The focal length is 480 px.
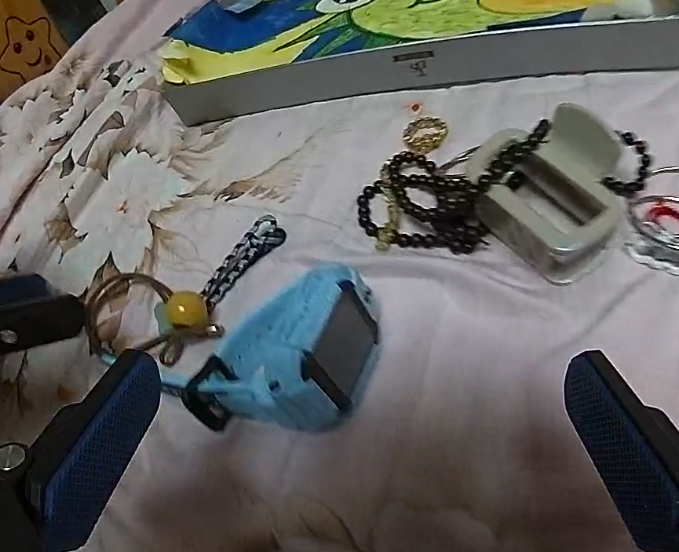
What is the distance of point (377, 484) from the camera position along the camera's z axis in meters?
0.145

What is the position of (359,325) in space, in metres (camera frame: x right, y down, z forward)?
(0.007, 0.017, 0.163)

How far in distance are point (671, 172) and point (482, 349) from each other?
4.68 inches

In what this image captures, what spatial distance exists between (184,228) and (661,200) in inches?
9.15

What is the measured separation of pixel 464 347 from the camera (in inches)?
6.44

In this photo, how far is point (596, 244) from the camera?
6.56 inches

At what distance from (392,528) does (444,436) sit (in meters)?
0.034

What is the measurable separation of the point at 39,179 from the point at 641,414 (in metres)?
0.412

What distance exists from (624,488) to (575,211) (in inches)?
4.65

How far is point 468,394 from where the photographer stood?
0.503 ft

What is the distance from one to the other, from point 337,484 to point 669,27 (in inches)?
10.46

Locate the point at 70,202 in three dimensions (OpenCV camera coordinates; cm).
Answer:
(-18.1, -4.4, 28.5)

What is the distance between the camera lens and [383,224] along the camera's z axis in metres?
0.210

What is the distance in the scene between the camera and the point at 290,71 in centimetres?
27.1

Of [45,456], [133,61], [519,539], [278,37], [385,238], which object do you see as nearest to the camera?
[45,456]

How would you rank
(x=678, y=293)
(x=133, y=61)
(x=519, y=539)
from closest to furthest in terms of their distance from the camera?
(x=519, y=539), (x=678, y=293), (x=133, y=61)

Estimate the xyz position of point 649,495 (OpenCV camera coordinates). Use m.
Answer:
(0.053, 0.041, 0.066)

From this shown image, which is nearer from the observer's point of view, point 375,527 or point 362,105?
point 375,527

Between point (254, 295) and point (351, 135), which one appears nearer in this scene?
point (254, 295)

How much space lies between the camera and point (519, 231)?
0.166 m

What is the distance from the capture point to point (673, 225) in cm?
15.9

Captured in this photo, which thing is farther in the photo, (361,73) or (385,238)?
(361,73)

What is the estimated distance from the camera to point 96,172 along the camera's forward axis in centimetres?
30.0
